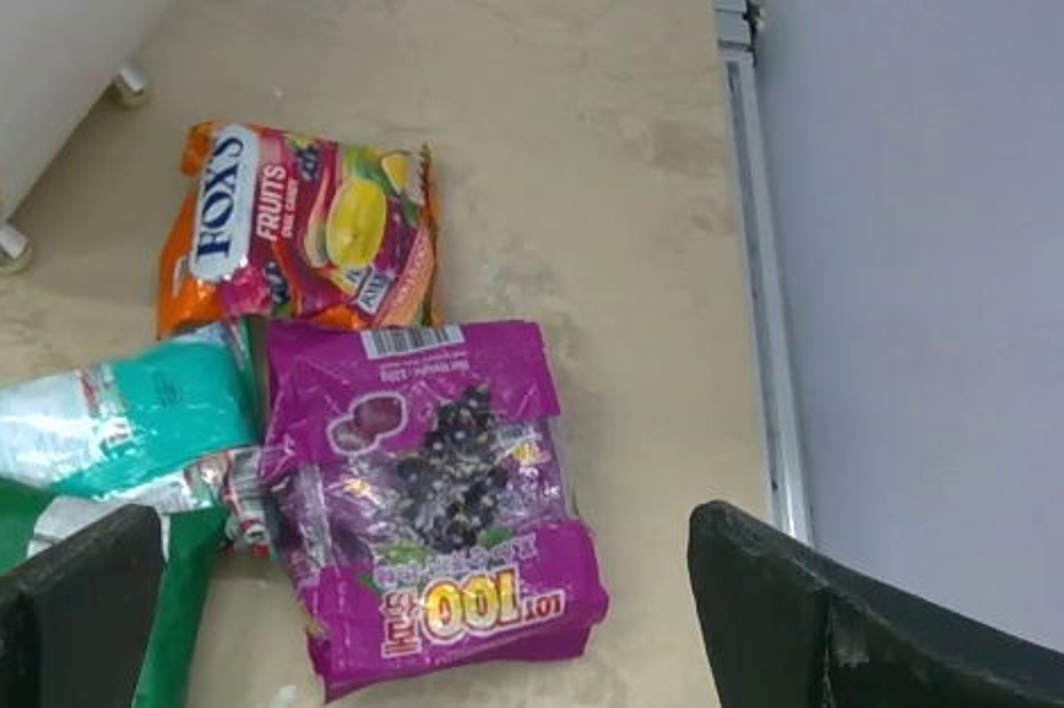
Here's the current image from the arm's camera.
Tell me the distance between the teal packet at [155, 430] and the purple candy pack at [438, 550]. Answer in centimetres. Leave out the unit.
14.4
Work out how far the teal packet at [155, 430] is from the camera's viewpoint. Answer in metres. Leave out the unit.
0.415
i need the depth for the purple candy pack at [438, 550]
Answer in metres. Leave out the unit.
0.396
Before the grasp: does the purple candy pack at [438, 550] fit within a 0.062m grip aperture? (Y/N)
N
